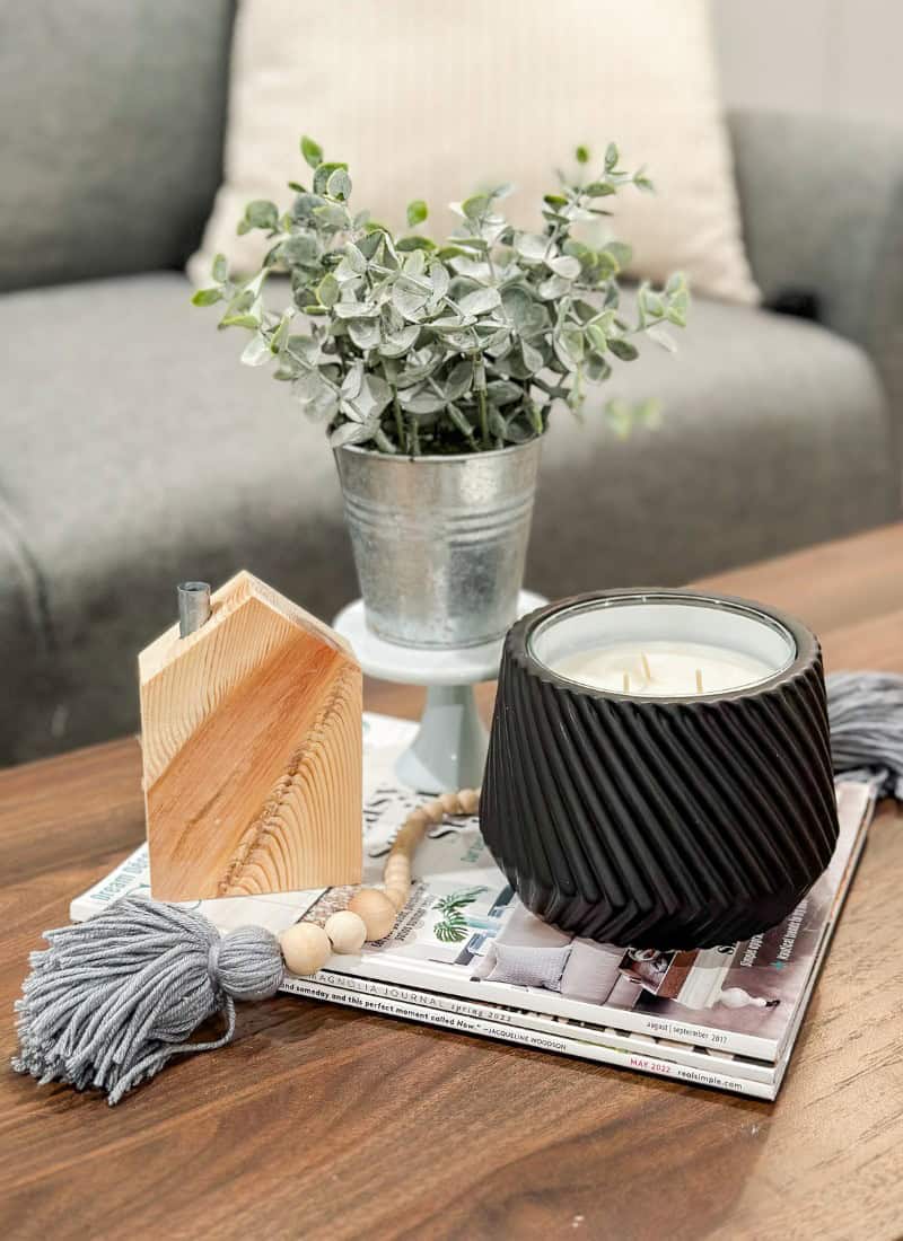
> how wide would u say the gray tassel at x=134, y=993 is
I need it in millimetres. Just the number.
60
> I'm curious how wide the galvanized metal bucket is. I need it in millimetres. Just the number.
78
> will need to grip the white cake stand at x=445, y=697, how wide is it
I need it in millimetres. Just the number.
94
